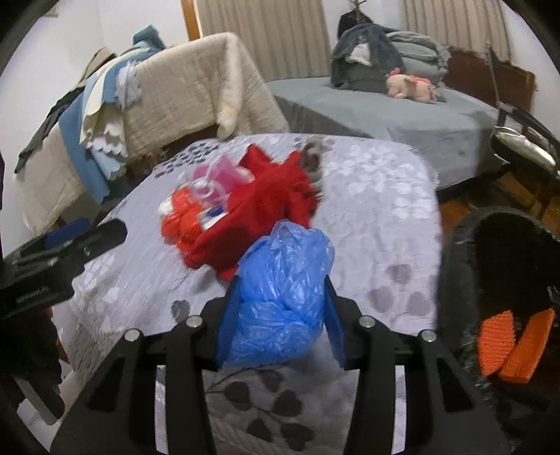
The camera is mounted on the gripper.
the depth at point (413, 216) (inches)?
I'd estimate 8.4 in.

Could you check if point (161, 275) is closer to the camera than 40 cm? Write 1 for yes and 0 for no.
1

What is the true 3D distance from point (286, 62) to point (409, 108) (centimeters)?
Somewhere around 194.0 cm.

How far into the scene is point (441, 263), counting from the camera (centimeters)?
Close to 16.3 cm.

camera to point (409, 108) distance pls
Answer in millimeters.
Estimated at 707 mm.

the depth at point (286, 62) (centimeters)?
It's 194.1 cm away.

